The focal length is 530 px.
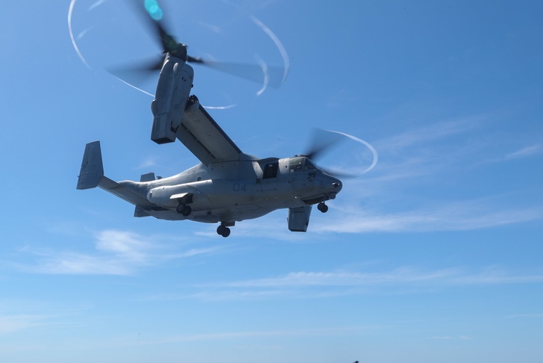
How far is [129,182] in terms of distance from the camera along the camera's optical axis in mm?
33340

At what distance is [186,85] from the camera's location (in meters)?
26.2

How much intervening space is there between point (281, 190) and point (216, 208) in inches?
173

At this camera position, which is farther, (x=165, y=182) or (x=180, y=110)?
(x=165, y=182)

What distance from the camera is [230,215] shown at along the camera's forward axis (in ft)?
102

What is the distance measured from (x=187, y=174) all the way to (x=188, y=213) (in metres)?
2.36

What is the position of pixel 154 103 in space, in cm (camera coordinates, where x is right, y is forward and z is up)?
(-565, 2574, 377)

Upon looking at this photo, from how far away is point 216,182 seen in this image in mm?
29531

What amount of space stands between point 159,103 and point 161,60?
3364 millimetres

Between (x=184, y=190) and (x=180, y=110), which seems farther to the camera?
(x=184, y=190)

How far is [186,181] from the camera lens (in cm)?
3089

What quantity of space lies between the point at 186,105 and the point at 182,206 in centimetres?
616

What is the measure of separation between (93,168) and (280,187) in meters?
13.2

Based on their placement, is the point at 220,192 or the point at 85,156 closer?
the point at 220,192

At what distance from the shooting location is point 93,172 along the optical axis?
33775 millimetres

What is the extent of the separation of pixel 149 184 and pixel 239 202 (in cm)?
683

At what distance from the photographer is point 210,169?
30234mm

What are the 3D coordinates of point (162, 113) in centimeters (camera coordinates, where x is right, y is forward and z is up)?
(-517, 2535, 325)

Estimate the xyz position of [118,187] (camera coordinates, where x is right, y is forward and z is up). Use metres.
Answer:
(-9.69, 33.48, -0.35)

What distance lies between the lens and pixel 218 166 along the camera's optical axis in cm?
3012

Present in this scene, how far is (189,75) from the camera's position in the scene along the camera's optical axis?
26415mm
